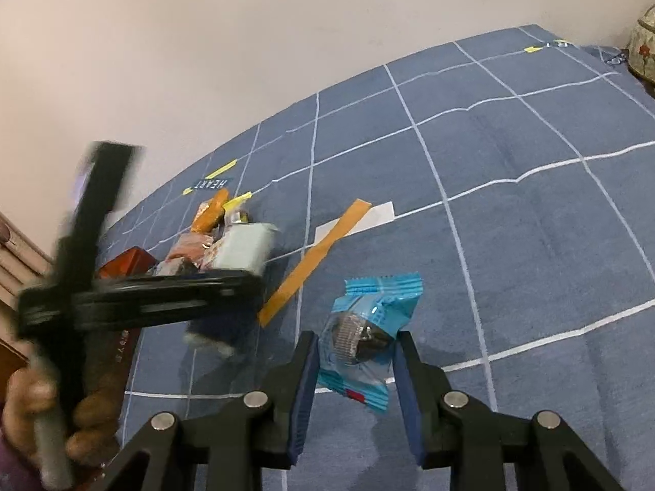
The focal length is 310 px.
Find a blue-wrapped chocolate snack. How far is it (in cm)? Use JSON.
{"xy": [368, 338], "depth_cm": 11.0}
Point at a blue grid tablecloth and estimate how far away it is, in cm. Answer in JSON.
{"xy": [537, 261], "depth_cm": 17.4}
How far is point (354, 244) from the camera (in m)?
0.252
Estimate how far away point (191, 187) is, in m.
0.521
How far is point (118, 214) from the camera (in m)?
0.700
